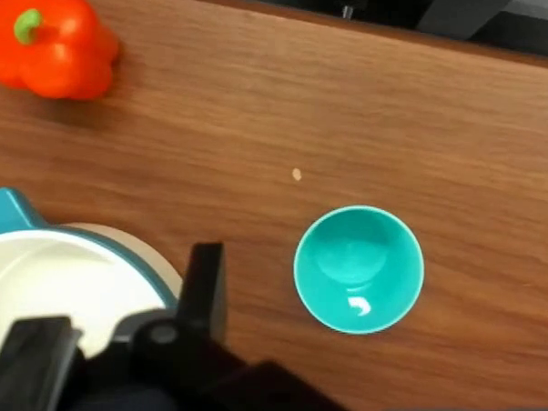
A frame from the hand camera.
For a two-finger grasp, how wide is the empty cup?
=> 5.8 centimetres.
